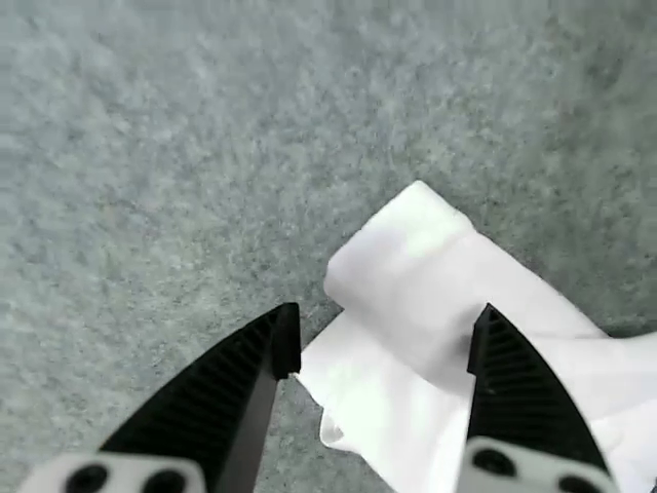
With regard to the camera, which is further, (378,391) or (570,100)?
(378,391)

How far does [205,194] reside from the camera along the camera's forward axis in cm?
13.1

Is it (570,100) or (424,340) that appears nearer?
(570,100)

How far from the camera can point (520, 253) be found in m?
0.140

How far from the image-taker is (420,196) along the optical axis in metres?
0.131

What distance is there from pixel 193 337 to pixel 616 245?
134 millimetres

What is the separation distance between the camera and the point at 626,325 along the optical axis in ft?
0.498

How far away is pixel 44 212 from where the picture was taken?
0.437ft

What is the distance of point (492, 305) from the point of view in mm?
126

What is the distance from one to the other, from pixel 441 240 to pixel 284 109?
58mm

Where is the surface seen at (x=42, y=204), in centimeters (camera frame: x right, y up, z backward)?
(-7.7, 1.0, -13.2)

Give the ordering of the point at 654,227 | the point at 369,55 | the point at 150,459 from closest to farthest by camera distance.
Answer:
the point at 150,459 → the point at 369,55 → the point at 654,227

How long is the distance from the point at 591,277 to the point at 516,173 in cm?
4.4

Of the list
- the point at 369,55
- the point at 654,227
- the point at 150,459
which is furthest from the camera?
the point at 654,227

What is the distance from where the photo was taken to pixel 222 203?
0.433ft

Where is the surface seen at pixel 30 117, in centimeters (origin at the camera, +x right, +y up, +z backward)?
(-7.4, 3.2, -12.2)

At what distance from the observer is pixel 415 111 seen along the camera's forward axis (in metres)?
0.122

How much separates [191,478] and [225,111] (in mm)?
86

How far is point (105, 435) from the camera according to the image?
6.80 inches

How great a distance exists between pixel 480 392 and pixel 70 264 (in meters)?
0.119

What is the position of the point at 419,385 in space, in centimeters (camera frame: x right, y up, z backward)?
(3.4, -4.7, -15.4)

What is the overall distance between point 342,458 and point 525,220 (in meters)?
0.110

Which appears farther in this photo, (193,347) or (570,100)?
(193,347)
